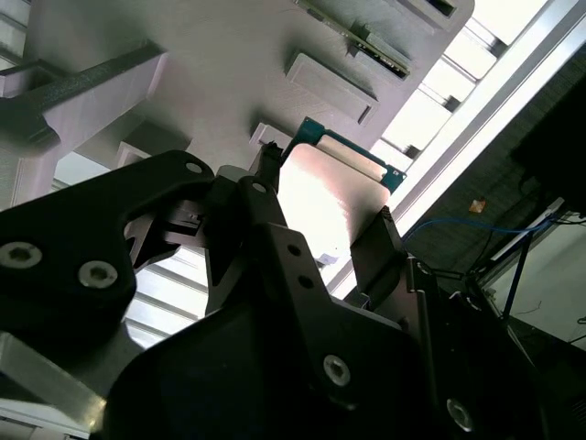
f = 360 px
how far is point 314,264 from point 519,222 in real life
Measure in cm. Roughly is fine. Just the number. 131
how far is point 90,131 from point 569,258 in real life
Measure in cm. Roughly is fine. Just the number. 139
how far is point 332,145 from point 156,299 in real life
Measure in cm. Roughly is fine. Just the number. 26
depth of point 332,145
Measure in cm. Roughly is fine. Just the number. 14
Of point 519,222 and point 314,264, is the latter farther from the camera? no
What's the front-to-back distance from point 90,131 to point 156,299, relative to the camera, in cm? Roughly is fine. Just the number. 17
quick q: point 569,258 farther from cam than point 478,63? yes
